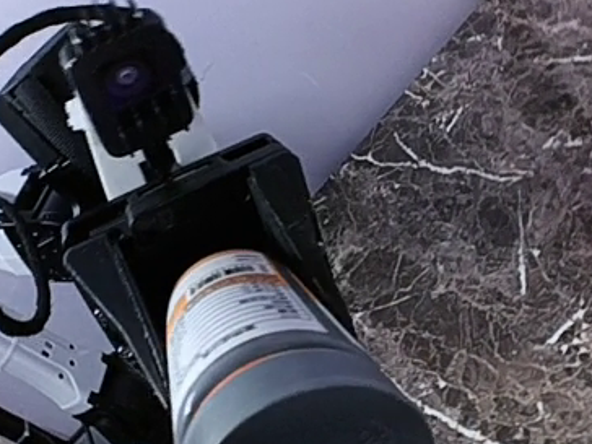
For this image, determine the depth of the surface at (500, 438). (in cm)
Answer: ~38.0 cm.
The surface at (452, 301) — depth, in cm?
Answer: ~49.2 cm.
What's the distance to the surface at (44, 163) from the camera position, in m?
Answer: ~0.287 m.
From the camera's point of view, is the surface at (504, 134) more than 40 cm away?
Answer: Yes.
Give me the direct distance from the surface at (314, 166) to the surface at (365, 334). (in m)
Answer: ~0.325 m.
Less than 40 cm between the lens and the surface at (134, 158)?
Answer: Yes.
